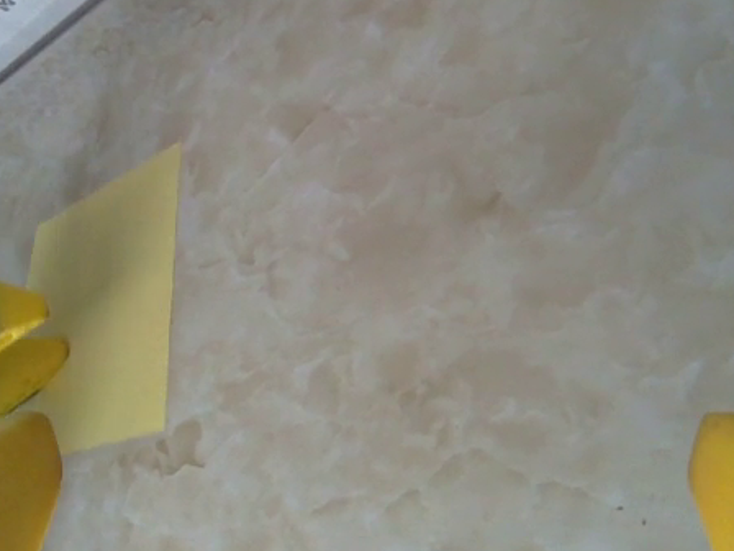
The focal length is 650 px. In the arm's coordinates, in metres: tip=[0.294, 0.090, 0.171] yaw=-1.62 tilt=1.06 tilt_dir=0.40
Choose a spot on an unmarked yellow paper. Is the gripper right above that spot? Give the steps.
Unmarked yellow paper: pixel (104, 256)
Going straight down, the gripper lands at: (676, 479)
Error right in the image ≈ -0.365 m
Error up in the image ≈ 0.162 m
Image right, in the arm's axes = (cos(yaw), sin(yaw)) = (cos(-1.62), sin(-1.62)) = (-0.049, -0.999)
Image up, in the arm's axes = (-sin(yaw), cos(yaw)) = (0.999, -0.049)
Move = error right × image right + error up × image up = -0.365 × (-0.049, -0.999) + 0.162 × (0.999, -0.049) = (0.180, 0.357) m
Target = tip + move = (0.294, 0.090) + (0.180, 0.357) = (0.474, 0.447) m
Length of the move = √(0.180² + 0.357²) = 0.400 m
Lined up (within 0.02 m)? 0.400 ≥ 0.02, so no
